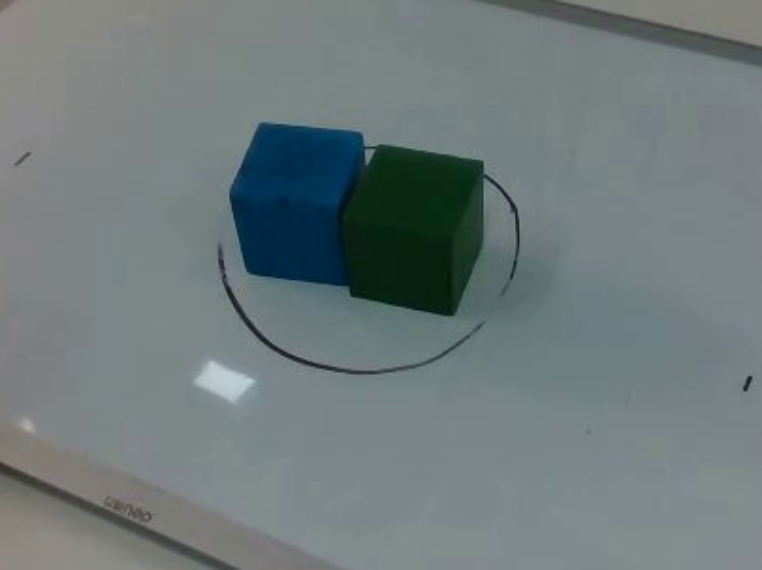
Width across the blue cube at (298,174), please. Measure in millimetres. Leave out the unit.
50

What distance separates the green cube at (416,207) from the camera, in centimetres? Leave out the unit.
47.7

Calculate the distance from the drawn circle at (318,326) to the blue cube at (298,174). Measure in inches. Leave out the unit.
2.6

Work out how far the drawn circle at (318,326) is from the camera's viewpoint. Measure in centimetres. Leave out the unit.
50.2

